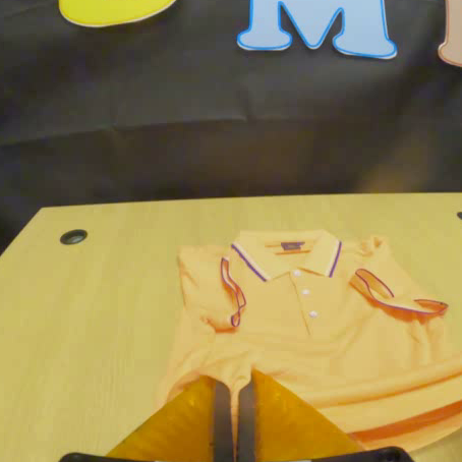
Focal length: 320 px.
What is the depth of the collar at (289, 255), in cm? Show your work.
Real size ≈ 16.1 cm
Edges: (241, 256), (339, 254)
Size in pixels = √((339 - 241)² + (256 - 254)²) = 98 px
Distance from the camera = focal length · real size / size in pixels = 320 · 16.1 / 98 = 52.6 cm
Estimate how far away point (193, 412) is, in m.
0.11
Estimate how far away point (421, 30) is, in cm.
51.5
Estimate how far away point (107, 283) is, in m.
0.47
